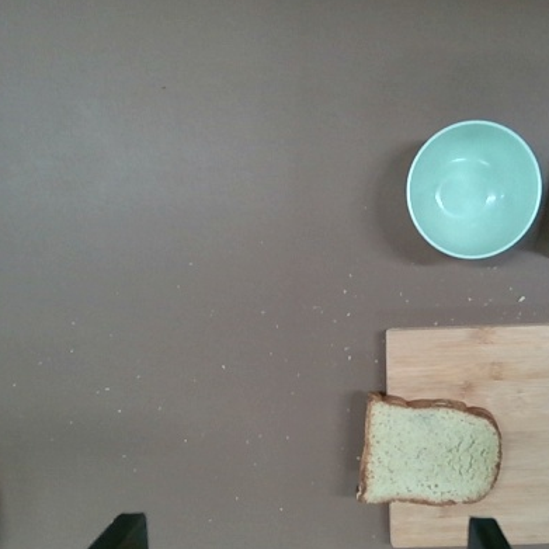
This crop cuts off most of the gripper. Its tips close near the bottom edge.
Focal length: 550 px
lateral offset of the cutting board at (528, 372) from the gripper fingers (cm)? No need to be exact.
Centering the tool tip on the cutting board at (528, 372) calls for a sideways translation of 20 centimetres right.

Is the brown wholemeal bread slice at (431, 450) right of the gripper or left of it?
From the hand's current position, the brown wholemeal bread slice at (431, 450) is to the right.

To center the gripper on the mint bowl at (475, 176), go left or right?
Relative to my fingers, the mint bowl at (475, 176) is on my right.

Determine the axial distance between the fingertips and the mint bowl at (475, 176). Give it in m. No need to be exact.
In the pointing direction, the distance still to close between the jaws and the mint bowl at (475, 176) is 0.37 metres.

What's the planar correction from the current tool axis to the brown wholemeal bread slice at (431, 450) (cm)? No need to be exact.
To center the brown wholemeal bread slice at (431, 450) on the tool axis, the gripper moves 10 centimetres right and 10 centimetres down.

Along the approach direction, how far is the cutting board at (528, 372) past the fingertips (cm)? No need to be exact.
Along where the gripper points, the separation between its tips and the cutting board at (528, 372) is 39 centimetres.

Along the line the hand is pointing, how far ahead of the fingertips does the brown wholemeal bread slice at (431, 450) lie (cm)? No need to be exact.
To be level with the brown wholemeal bread slice at (431, 450), the gripper must still advance 37 centimetres.

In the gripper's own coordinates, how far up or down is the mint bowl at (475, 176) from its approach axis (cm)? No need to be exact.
The up/down offset of the mint bowl at (475, 176) from the tool axis, in the gripper's frame, is 17 centimetres up.

